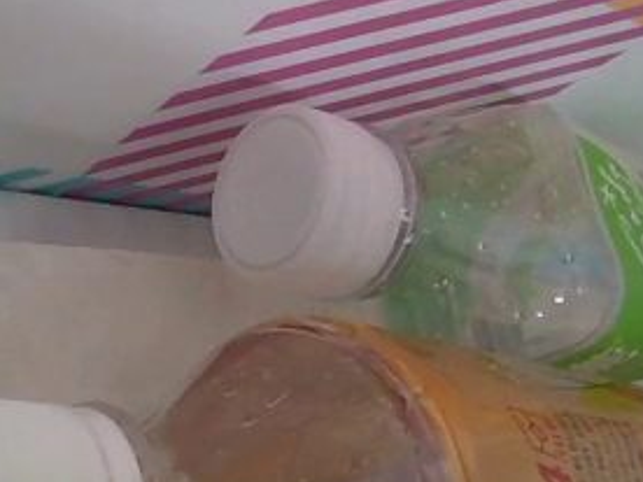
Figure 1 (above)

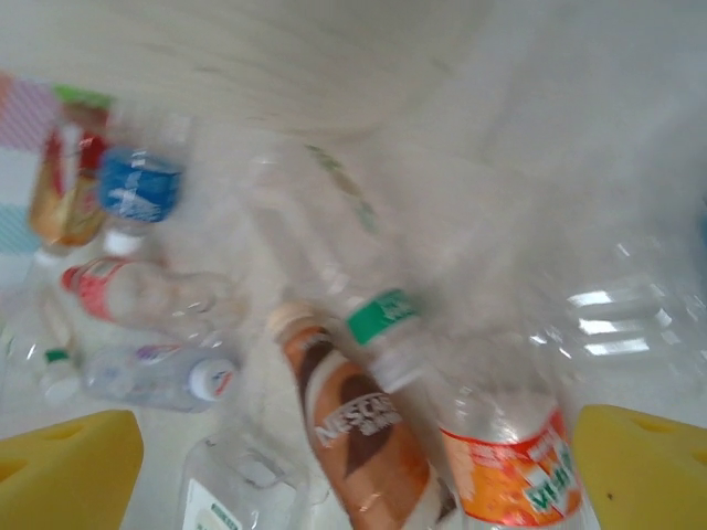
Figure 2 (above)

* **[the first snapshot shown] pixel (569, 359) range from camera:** 18.3 centimeters
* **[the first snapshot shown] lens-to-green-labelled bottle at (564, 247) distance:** 17.8 centimeters
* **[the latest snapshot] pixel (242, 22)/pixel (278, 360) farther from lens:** pixel (278, 360)
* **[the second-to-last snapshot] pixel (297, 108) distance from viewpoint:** 15.8 centimeters
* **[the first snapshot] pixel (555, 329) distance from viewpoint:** 17.6 centimeters
